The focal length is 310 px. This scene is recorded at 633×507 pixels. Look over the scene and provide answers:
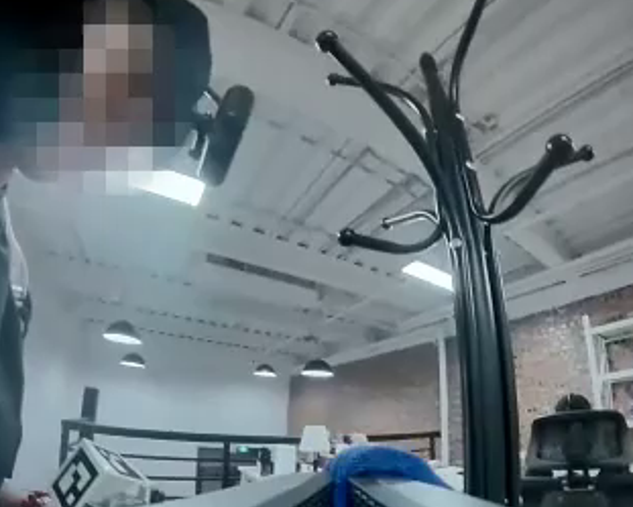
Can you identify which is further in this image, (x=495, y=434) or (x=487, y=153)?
(x=487, y=153)

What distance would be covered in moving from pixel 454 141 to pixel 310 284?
3442mm

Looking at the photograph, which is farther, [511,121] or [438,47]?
[511,121]

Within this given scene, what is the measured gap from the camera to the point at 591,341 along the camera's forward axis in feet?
6.47

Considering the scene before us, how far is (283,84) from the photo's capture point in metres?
1.50

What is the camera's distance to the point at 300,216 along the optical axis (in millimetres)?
2990

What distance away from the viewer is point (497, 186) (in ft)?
7.22

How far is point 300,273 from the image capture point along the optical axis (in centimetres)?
333.4

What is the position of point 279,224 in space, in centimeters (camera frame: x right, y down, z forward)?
(-36.8, -29.1, 314.4)

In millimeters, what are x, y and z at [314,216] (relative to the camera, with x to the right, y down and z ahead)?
(-20, -351, 2969)

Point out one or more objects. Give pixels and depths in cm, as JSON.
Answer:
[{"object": "coat rack", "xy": [471, 194], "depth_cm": 31.3}]

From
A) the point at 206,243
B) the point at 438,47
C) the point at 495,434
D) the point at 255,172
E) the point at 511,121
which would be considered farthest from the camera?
the point at 206,243

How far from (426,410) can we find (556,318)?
226.6cm

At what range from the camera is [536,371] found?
2828 millimetres

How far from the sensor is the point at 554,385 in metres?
2.58

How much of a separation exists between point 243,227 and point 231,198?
44.6 cm

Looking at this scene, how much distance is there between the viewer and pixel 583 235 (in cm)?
267.2

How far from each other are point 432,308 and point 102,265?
472.1 cm
